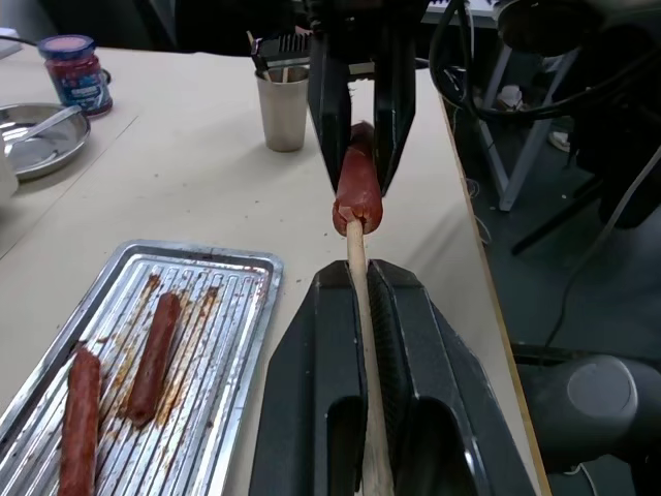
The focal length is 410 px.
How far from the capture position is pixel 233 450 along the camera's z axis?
0.224 m

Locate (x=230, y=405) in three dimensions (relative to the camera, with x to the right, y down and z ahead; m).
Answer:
(-0.058, 0.094, 0.241)

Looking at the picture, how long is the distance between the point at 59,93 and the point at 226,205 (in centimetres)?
29.5

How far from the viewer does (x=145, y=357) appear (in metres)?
0.254

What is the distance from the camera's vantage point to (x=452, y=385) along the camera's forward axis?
0.197 feet

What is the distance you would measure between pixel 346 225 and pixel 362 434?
72 mm

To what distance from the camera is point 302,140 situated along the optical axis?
0.478 m

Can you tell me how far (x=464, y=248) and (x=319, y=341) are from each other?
32.8cm

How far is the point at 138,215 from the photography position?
0.379 meters

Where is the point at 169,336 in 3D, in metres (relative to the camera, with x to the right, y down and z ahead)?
(-0.105, 0.059, 0.269)

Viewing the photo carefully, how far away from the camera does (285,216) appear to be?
1.264 ft

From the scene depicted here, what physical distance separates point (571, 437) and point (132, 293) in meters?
0.415

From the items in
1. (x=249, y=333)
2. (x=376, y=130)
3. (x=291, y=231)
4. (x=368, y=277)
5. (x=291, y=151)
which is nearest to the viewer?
(x=368, y=277)

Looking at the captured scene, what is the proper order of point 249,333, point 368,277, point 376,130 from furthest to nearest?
point 249,333
point 376,130
point 368,277

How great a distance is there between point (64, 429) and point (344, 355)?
0.764ft

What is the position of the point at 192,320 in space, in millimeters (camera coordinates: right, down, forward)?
(-97, 52, 289)

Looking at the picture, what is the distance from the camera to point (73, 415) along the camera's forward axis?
22.5 cm

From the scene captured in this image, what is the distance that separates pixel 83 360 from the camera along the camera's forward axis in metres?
0.250

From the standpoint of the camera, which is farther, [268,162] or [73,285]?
[268,162]

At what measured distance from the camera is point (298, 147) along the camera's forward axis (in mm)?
479

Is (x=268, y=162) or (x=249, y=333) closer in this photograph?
(x=249, y=333)

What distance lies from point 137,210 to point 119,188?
47 millimetres
